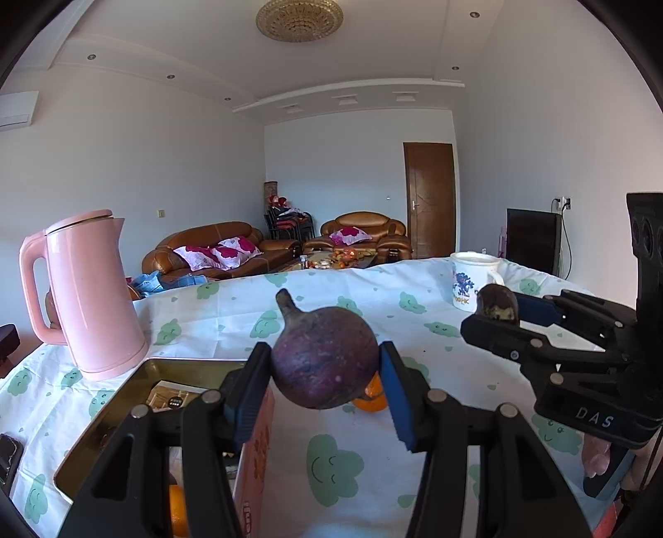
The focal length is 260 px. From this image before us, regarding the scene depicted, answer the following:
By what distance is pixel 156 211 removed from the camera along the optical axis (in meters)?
2.31

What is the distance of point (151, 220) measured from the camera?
226.6 centimetres

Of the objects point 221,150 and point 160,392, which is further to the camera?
point 221,150

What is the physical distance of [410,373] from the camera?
0.09 m

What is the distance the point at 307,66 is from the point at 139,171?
7.977ft

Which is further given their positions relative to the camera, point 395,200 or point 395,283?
point 395,200

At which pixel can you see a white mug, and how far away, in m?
[473, 282], 0.384 m

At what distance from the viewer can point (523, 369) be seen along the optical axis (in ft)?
0.30

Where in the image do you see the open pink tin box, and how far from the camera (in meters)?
(124, 397), 0.172 meters

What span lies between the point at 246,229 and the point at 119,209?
1909 mm

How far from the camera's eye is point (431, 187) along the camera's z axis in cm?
383.0

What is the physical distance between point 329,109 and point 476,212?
9.804 feet

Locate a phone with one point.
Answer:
[8, 455]

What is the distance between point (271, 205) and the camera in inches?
165.46

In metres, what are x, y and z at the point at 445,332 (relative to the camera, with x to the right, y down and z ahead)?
(0.180, 0.073, 0.341)

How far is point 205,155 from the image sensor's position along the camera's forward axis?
9.684ft

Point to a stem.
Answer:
(290, 308)

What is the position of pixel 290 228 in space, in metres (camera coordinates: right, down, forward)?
(-0.546, -0.888, 4.040)

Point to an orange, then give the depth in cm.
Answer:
(371,397), 20.0 cm

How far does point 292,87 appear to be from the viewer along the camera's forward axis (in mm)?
2942

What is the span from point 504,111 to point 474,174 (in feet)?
4.44

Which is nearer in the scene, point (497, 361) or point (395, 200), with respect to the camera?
point (497, 361)

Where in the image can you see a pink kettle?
[89, 294]
